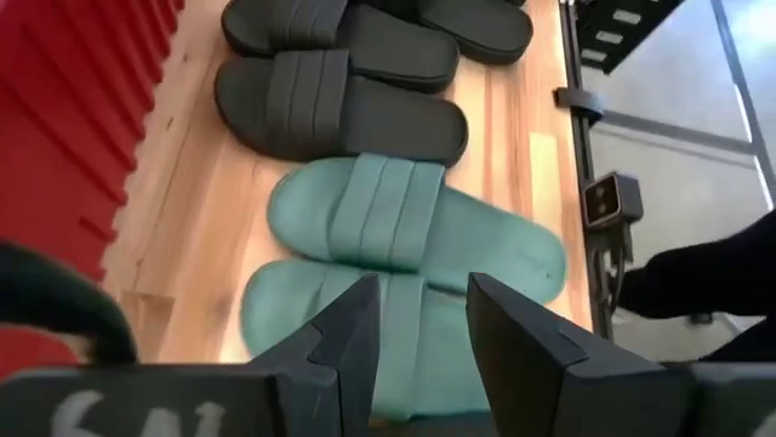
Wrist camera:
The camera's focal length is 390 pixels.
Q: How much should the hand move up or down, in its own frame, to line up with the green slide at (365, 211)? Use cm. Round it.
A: down: 4 centimetres
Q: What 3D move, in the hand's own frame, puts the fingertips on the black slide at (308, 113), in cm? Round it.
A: left: 8 centimetres; up: 3 centimetres; forward: 25 centimetres
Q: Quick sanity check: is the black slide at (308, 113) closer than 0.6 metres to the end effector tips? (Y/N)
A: Y
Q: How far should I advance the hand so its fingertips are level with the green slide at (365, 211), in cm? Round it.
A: approximately 19 centimetres
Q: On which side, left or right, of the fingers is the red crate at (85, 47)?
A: left
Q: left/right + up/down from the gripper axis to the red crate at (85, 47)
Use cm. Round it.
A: left: 20 centimetres; up: 7 centimetres
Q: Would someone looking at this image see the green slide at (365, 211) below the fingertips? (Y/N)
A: N
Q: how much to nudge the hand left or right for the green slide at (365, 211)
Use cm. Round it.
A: left: 3 centimetres
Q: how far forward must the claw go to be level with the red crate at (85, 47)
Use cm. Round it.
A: approximately 17 centimetres
